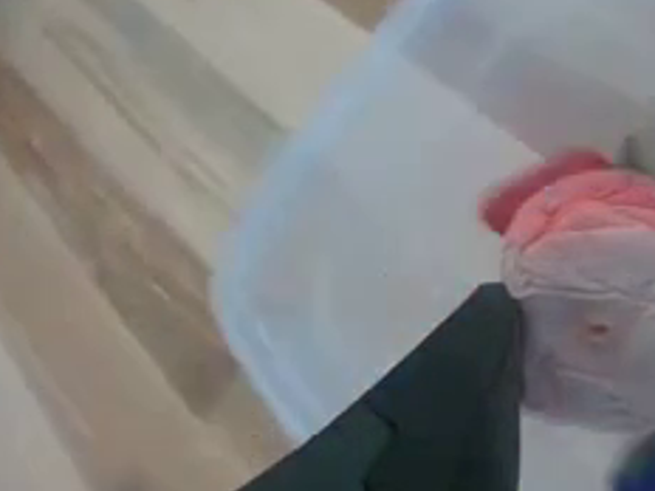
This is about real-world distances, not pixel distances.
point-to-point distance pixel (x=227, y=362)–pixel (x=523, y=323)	9 inches.
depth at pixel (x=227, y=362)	12 inches.
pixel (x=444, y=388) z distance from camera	3 inches.
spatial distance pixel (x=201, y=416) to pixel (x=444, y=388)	10 inches.
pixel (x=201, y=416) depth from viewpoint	12 inches.
